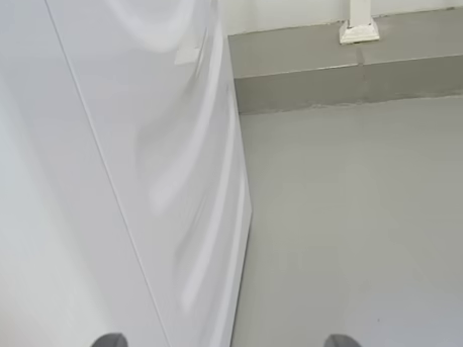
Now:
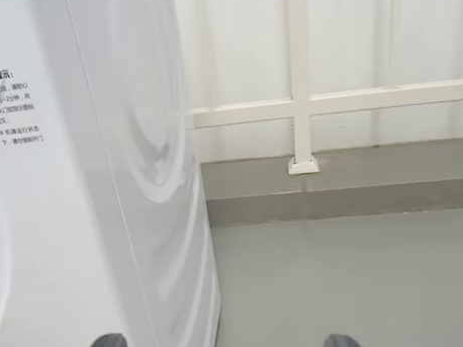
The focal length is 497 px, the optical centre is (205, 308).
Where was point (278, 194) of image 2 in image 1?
[327, 69]
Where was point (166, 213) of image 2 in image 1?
[165, 74]
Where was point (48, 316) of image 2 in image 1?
out of view
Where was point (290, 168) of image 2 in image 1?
[343, 35]
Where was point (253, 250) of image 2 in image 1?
[290, 144]
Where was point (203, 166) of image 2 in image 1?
[231, 36]
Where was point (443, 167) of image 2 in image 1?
out of view
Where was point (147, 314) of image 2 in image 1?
[129, 238]
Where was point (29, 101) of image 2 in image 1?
out of view
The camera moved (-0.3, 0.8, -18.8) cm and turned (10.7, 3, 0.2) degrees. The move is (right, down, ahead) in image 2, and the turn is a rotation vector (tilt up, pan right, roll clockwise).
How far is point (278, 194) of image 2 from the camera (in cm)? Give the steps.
Same point in image 1: (327, 69)
Lens distortion: small
Without the rotation = (327, 69) rotated by (-10.7, -3, -0.2) degrees = (292, 177)
Disparity in y = 177 - 194 = -17 px
Pixels from centre = 177 - 308 = -131 px
Depth = (focal length * move down - pixels from centre * move ahead) / disparity = (497 * 0.8 - (-131) * (-18.8)) / (-17) = (397.6 - 2462.8) / (-17) = -2065.2 / (-17) = 121.5 cm
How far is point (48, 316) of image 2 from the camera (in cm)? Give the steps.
Same point in image 1: out of view, so can't triangulate
Estimated depth ≈ 42.1 cm
